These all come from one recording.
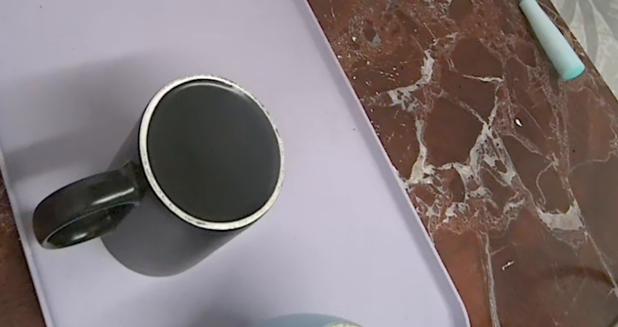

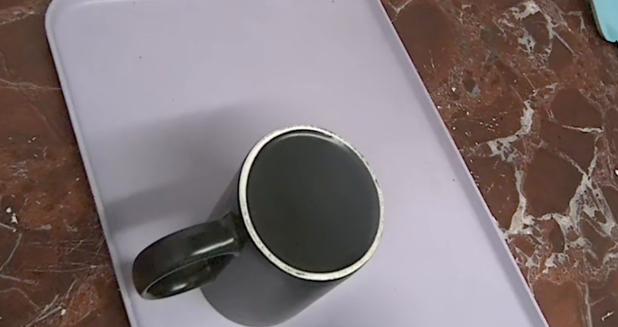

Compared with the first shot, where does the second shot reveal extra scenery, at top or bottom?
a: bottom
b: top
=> b
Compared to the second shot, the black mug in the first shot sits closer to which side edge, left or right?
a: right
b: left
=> b
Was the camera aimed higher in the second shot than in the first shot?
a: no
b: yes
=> b
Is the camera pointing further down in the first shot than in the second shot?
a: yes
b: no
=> a
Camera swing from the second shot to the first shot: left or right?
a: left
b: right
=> b
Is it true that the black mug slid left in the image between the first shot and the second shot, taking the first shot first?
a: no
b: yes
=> a
